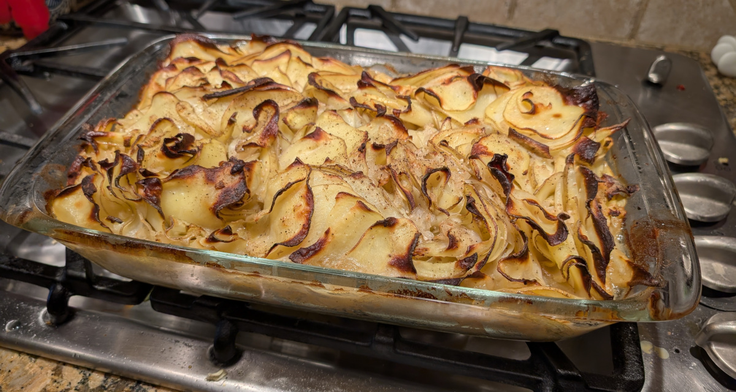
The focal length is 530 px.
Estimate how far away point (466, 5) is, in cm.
54.0
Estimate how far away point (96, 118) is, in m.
0.34
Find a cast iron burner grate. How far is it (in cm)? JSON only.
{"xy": [459, 36], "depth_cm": 46.1}
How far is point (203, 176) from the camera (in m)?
0.28
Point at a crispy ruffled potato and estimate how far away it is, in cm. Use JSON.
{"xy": [360, 172], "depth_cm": 29.1}
